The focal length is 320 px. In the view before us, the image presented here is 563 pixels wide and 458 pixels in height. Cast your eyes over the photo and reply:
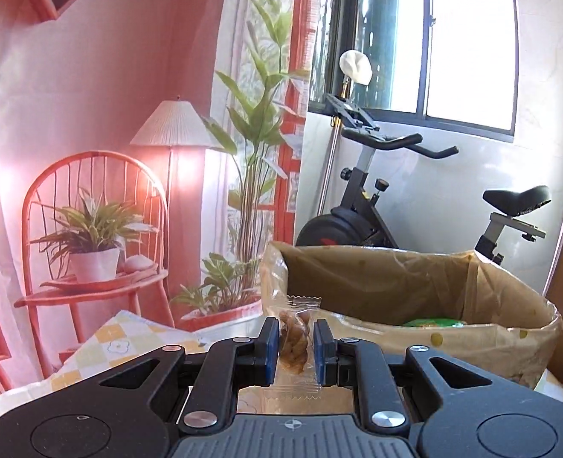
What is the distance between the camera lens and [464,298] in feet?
1.305

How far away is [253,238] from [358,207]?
46.6 centimetres

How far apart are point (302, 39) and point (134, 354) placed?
1041mm

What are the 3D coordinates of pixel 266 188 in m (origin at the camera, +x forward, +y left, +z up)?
(1.056, 0.049, 0.135)

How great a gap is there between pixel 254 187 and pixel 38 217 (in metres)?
0.656

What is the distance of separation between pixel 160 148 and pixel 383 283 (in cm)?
64.2

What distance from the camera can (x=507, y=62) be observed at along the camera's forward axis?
3.267 ft

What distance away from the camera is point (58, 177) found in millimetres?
604

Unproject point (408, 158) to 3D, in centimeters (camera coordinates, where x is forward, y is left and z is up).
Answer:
(136.4, -58.1, 33.0)

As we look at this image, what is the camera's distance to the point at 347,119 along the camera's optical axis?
1154mm

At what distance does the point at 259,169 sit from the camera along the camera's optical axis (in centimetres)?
101.7

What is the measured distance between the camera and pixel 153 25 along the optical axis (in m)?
0.639

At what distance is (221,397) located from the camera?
0.066m

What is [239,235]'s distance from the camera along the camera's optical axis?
40.80 inches

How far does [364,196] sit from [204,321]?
0.767 m

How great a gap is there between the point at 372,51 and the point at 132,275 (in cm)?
166.0

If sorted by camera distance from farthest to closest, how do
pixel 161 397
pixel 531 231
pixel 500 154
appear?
1. pixel 500 154
2. pixel 531 231
3. pixel 161 397

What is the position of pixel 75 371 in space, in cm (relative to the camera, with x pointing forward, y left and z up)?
(39.2, 33.1, -21.8)

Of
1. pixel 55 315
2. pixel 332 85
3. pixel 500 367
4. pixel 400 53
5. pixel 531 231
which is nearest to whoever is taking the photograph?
pixel 500 367

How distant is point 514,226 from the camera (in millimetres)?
798

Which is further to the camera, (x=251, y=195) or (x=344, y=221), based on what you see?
(x=344, y=221)

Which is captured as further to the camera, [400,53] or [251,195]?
[400,53]

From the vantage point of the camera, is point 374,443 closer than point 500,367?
Yes
